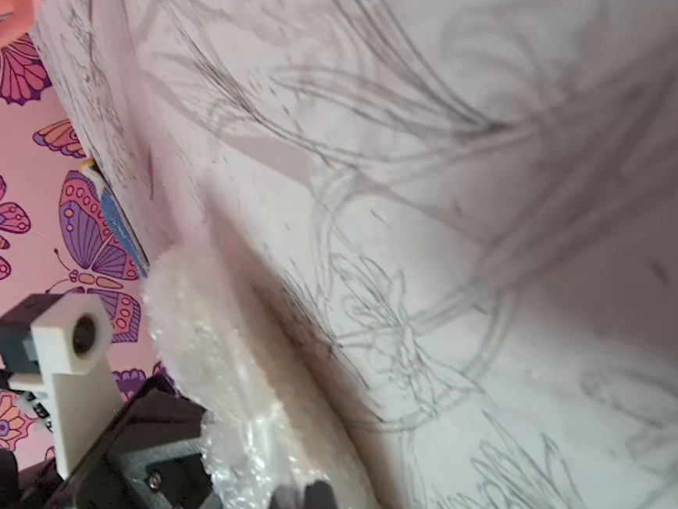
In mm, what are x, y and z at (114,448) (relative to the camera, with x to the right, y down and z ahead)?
(-119, 94, 274)

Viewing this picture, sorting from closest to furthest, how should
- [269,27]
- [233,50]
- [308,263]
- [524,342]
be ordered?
[524,342]
[269,27]
[233,50]
[308,263]

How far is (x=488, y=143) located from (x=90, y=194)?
838mm

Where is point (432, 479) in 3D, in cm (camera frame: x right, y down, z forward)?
(2.6, 6.0, 15.9)

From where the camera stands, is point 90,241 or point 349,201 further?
point 90,241

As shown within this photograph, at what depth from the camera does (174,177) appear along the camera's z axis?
28.4cm

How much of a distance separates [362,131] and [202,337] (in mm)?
132

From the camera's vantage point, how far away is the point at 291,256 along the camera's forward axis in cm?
17.8

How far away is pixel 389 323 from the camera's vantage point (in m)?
0.14

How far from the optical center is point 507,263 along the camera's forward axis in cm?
9.0

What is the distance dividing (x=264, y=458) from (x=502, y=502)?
101mm

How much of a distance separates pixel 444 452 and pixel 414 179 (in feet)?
0.25

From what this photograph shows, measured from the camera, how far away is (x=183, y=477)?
287 millimetres

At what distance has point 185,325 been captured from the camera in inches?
8.56

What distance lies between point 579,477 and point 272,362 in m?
0.12

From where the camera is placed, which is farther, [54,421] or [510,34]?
[54,421]

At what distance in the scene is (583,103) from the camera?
65 millimetres

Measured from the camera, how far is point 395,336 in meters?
0.14

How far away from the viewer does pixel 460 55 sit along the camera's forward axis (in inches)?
3.05

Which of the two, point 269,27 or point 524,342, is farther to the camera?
point 269,27

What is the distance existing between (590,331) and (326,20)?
0.07m

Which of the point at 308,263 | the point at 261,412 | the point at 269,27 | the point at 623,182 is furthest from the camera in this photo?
the point at 261,412

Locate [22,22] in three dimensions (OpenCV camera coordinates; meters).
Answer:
(-0.263, -0.179, 0.406)
